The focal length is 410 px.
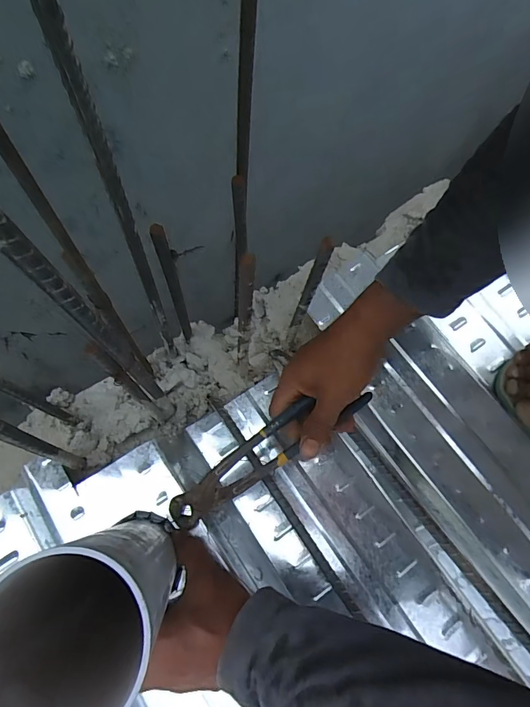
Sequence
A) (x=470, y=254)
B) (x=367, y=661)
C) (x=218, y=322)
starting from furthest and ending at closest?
(x=218, y=322) → (x=470, y=254) → (x=367, y=661)

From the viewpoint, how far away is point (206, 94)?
1.186m

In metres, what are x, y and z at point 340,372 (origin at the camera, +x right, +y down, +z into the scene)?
(0.066, 0.017, 0.357)

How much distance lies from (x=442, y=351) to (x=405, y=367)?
49mm

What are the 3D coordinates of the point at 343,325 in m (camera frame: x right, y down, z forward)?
(0.067, -0.024, 0.352)

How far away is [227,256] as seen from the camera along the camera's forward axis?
5.994 ft

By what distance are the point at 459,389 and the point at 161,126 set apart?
3.869 feet

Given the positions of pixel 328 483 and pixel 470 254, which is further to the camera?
pixel 328 483

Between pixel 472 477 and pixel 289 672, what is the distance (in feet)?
0.881

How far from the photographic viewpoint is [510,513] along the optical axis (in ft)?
1.380

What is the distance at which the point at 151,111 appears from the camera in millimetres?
1169

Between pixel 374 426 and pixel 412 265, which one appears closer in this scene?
pixel 412 265

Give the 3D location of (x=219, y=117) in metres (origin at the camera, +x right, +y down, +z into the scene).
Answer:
(-0.143, -0.738, 1.290)

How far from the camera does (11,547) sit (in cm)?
41.8

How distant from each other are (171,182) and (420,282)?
1296mm

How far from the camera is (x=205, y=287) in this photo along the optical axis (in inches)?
74.80

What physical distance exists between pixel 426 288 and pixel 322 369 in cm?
10.7

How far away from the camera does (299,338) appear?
52.3cm

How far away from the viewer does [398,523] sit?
0.458 m

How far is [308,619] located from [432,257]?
293 millimetres

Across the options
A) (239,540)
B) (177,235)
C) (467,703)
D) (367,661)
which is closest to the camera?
(467,703)

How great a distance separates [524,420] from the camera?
473 mm
